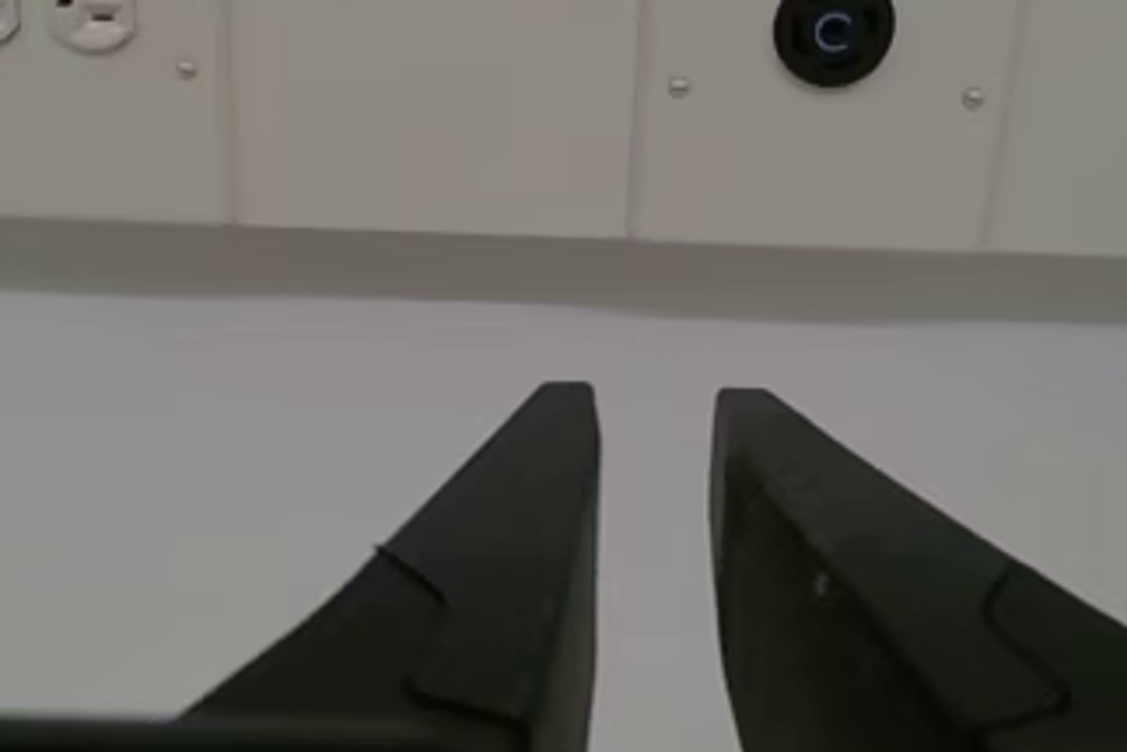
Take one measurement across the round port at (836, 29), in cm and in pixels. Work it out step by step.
Actual size ≈ 4.1 cm
Edge pixels: (775, 29), (894, 29)
Size in the image = 894 − 775 = 119 px
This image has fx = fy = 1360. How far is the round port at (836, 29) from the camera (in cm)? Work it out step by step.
Depth = focal length × actual size / size in the image = 1360 × 4.1 / 119 = 46.9 cm
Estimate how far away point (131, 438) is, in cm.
57.0
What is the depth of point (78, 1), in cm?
45.9
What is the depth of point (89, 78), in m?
0.470
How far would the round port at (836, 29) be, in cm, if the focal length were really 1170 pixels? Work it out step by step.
Depth = focal length × actual size / size in the image = 1170 × 4.1 / 119 = 40.3 cm
